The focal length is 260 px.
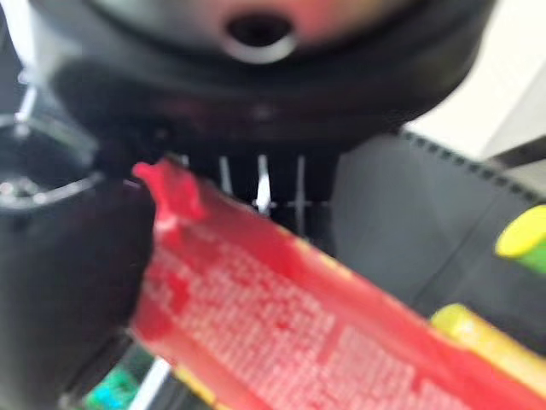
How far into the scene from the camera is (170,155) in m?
0.08

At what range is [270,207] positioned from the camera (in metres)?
0.12

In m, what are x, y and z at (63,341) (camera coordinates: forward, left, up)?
(0.064, 0.051, -0.032)

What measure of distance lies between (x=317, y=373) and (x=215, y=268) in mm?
44

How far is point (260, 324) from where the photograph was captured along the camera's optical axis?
0.08 m

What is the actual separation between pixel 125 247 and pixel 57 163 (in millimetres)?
25

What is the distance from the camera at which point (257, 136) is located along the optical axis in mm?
63

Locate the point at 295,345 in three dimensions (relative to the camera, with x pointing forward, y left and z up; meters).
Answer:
(0.078, -0.007, -0.040)

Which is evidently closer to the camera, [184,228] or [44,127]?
[44,127]

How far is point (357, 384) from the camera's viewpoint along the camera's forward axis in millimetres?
76

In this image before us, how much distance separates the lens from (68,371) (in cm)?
6.7

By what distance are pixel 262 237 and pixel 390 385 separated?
58 mm

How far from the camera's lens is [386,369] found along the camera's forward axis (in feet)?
0.25

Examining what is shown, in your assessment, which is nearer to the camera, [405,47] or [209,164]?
[405,47]

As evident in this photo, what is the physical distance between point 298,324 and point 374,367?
2.6 cm

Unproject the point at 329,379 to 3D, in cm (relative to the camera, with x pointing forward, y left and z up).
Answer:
(7.6, -1.7, -4.9)

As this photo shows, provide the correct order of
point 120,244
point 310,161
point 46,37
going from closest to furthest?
point 46,37 < point 120,244 < point 310,161

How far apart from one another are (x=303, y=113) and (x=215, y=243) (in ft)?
0.16

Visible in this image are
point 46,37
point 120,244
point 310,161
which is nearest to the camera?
point 46,37

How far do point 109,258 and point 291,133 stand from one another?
0.06m

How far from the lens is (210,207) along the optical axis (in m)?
0.09

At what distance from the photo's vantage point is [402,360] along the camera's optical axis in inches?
3.06
